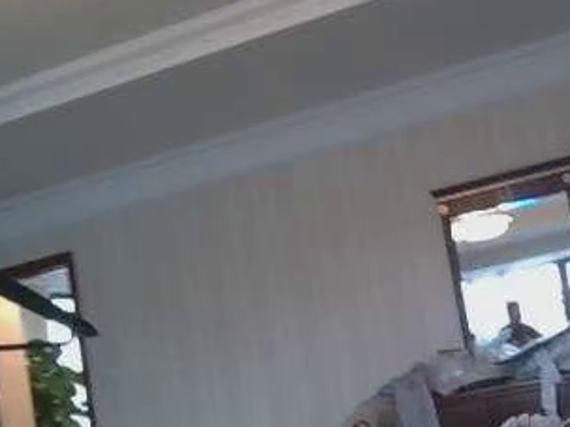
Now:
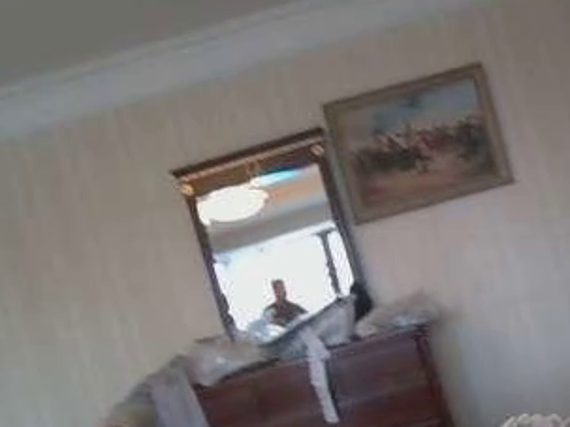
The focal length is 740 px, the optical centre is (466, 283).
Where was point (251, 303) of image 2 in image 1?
[489, 322]
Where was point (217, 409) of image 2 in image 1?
[451, 417]
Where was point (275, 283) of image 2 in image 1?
[510, 305]
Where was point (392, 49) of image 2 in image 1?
out of view
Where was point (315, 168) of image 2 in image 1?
[562, 196]
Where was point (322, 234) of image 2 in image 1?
[561, 261]
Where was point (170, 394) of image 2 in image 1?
[410, 397]
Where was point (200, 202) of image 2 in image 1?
[454, 222]
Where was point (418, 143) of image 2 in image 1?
out of view
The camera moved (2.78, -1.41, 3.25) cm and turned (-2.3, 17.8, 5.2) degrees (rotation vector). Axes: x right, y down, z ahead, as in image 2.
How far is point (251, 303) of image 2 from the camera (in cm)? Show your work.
In image 1: (489, 322)
Lens distortion: small
With the camera's turn undone = (489, 322) rotated by (2.3, -17.8, -5.2) degrees = (256, 301)
Disparity in x = 256 - 251 = 5 px, too small to triangulate
Estimated depth ≈ 354.5 cm
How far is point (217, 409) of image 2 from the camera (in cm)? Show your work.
In image 1: (451, 417)
Lens distortion: small
With the camera's turn undone = (451, 417) rotated by (2.3, -17.8, -5.2) degrees = (225, 404)
Disparity in x = 225 - 217 = 8 px, too small to triangulate
Estimated depth ≈ 310.9 cm
